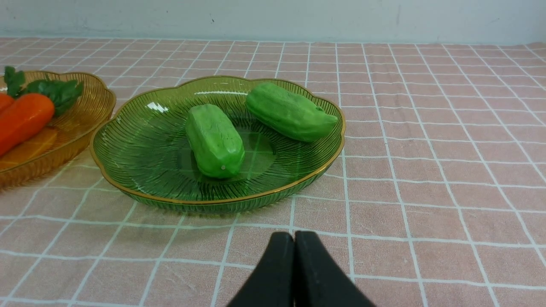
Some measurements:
Which is closest to the camera between the green plate at pixel 140,145 and the point at 532,15?
Answer:
green plate at pixel 140,145
quick q: the point at 15,252 farther from cam than the point at 460,192?
Answer:
no
Is the gap between the camera and the cucumbers at pixel 215,140 smaller than 0.2 metres?
Answer:
no
Can you tell me whether the point at 283,276 or the point at 495,209 is closer to the camera?
Answer:
point at 283,276
Work out how far the point at 51,183 is from the camera's viewpoint. I need it in meters. A rough figure will do. Leave out the unit.
Answer:
0.38
Depth reading at the point at 360,253? I need it in meters. A rough figure will do. Leave out the unit.
Answer:
0.31
